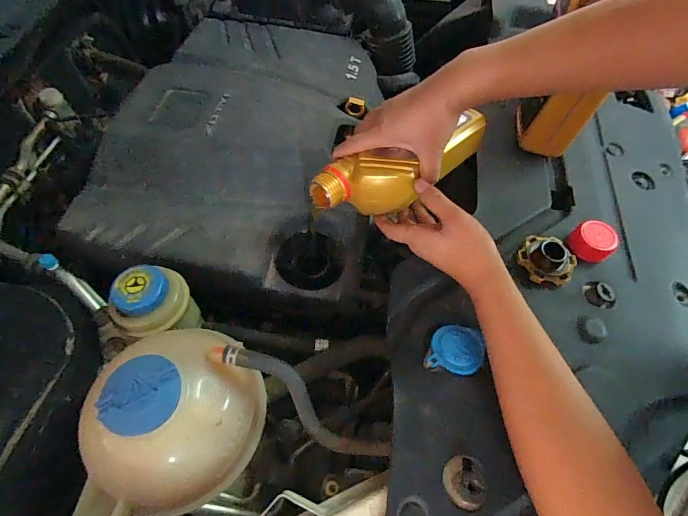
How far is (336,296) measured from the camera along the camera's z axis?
20.59 inches

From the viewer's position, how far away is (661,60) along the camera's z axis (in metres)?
0.30

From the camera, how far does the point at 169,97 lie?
590mm

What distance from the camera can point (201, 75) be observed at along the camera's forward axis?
63.2 cm

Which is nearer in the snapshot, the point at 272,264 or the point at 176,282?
the point at 176,282

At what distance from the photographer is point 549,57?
327 millimetres

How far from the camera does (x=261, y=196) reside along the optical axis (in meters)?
0.54

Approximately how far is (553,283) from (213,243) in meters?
0.42

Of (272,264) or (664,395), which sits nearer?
(664,395)

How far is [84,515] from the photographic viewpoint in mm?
331

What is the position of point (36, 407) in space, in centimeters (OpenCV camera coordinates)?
(-29.4, 14.2, 36.2)

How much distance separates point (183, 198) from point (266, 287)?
0.17 metres

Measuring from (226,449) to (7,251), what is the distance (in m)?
0.42

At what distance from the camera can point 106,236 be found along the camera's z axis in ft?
1.64

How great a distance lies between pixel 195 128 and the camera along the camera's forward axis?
1.824 feet

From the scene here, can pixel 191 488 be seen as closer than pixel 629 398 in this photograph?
Yes

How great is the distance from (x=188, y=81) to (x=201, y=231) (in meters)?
0.28

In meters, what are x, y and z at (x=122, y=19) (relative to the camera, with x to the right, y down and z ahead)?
(-0.499, -0.538, 0.844)

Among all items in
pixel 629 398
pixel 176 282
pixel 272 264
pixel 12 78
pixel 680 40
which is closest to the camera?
pixel 680 40

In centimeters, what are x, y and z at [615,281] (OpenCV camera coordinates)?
(32.0, 2.7, 44.1)

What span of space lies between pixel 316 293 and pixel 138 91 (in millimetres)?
432

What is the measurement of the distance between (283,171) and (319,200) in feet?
0.42

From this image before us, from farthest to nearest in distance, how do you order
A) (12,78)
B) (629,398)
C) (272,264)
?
(12,78), (272,264), (629,398)
